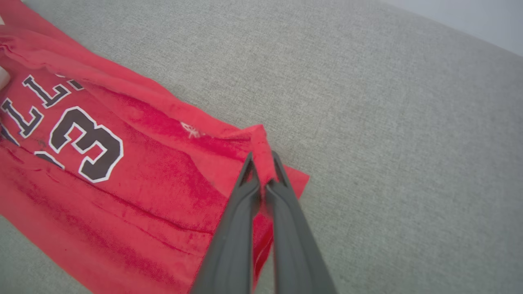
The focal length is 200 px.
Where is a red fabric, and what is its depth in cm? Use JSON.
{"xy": [143, 171], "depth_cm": 16.4}
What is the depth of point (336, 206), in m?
0.158
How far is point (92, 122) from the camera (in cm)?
18.0
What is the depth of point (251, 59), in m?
0.205
